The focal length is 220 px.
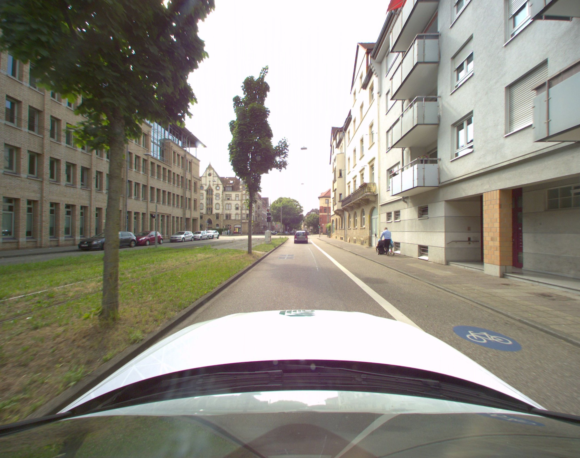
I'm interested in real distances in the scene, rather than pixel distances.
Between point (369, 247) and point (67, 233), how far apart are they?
87.5 feet

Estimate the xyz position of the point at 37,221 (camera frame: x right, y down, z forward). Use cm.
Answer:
(-1932, -50, 1637)

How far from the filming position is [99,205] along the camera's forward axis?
21.3m

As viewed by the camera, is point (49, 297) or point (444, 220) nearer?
point (49, 297)

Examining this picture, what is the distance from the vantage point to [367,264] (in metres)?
10.1

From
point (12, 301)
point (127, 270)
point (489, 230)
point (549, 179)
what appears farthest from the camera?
point (127, 270)

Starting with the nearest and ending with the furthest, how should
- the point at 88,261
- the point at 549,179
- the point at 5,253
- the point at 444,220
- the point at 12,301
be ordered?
the point at 12,301, the point at 549,179, the point at 444,220, the point at 88,261, the point at 5,253

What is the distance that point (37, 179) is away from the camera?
639 inches

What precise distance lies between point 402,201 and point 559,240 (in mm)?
7460

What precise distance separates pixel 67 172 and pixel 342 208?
2840 centimetres

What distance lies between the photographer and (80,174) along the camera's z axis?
19.5 m

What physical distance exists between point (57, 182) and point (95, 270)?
1684 centimetres

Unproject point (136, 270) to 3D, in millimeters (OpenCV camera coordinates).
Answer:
(-5691, 1541, 7845)

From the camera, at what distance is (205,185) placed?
7785 centimetres

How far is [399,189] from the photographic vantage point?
38.1 ft

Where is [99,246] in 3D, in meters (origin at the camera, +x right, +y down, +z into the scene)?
(-14.58, 1.41, 16.27)

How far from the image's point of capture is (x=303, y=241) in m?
26.7

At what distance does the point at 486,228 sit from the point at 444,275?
2.14 metres

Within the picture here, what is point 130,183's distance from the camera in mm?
25399

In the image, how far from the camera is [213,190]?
78.0 m

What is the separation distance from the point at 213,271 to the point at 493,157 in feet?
33.6

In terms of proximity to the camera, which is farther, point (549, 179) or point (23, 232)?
point (23, 232)

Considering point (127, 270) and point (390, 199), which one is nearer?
point (127, 270)
